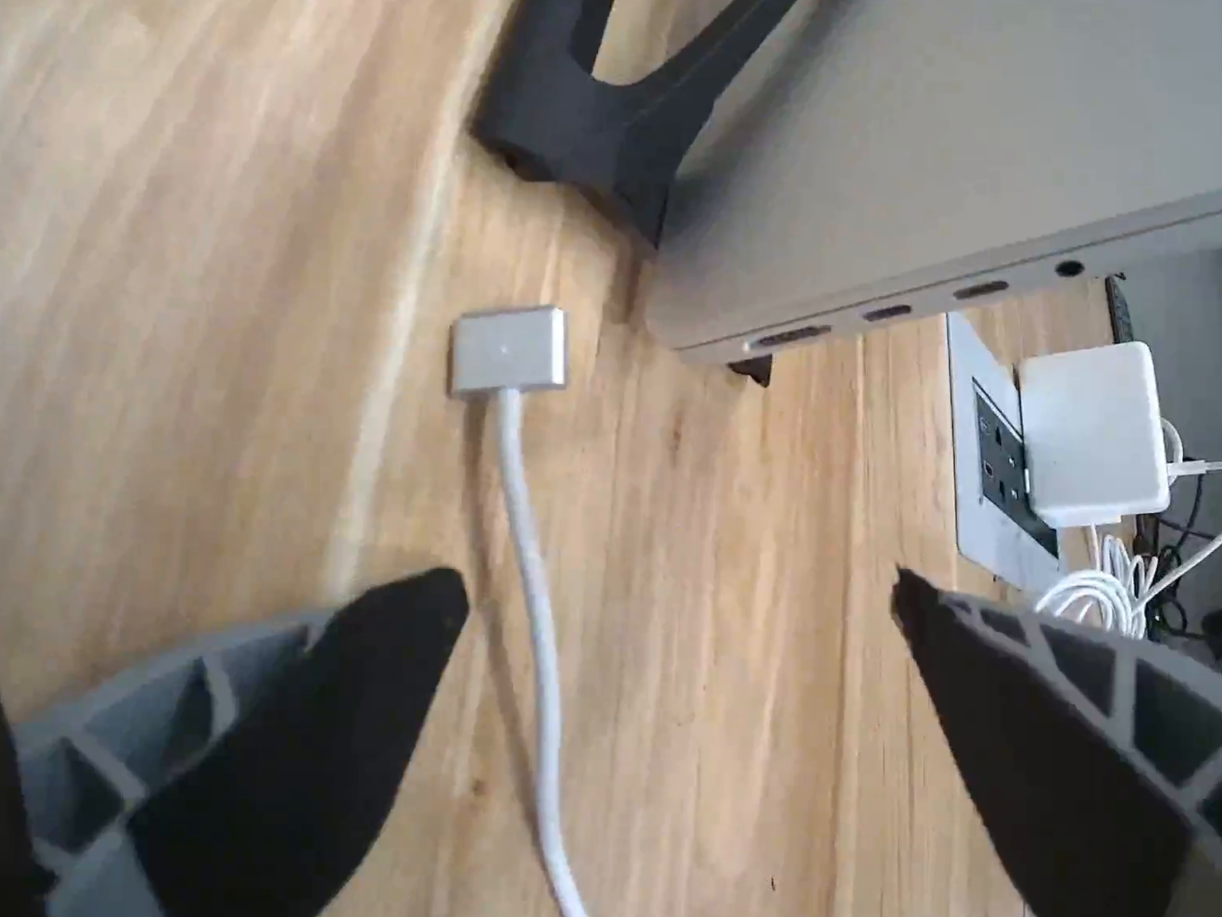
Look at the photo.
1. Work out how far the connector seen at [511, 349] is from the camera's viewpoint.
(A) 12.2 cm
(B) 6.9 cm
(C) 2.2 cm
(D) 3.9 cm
A
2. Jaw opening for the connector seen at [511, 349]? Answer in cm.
1.3 cm
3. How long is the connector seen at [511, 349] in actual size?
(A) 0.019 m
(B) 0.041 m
A
